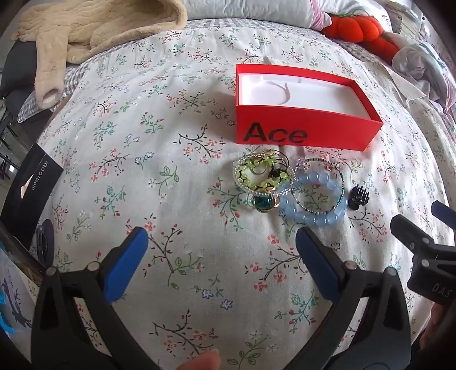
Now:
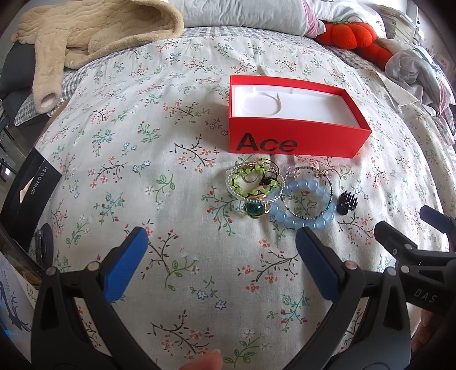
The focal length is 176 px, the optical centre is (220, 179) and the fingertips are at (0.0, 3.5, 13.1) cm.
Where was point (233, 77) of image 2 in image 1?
[239, 66]
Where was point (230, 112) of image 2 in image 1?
[237, 101]
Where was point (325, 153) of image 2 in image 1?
[336, 145]
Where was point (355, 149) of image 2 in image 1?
[366, 142]
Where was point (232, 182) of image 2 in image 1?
[240, 174]
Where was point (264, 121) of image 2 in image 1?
[273, 109]
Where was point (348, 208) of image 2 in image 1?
[360, 203]
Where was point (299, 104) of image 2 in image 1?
[308, 94]
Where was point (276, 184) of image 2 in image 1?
[286, 177]
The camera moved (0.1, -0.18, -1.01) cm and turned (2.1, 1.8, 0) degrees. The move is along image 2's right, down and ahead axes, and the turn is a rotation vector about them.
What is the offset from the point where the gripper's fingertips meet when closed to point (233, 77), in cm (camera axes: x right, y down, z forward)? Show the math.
Match in image 1: (239, 66)
Lens distortion: too large to triangulate
Estimated depth ≈ 20.6 cm
Right of the camera ≈ 1.8 cm
Down from the camera ≈ -13.7 cm
Offset = (right, down, depth) − fingertips = (1.8, -13.7, 20.6) − (0.0, 3.5, 13.1) = (1.8, -17.2, 7.5) cm
Is that point where the fingertips would close? no
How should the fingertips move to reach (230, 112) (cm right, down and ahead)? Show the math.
Match in image 1: (237, 101)
Lens distortion: small
Corrected for the turn = (237, 101) rotated by (-2.1, -1.8, 0) degrees = (231, 109)
Shift in y = 109 − 112 = -3 px, too small to triangulate
Estimated depth ≈ 16.5 cm
Right of the camera ≈ 1.0 cm
Down from the camera ≈ -6.6 cm
Offset = (right, down, depth) − fingertips = (1.0, -6.6, 16.5) − (0.0, 3.5, 13.1) = (1.0, -10.1, 3.4) cm
Is that point where the fingertips would close? no
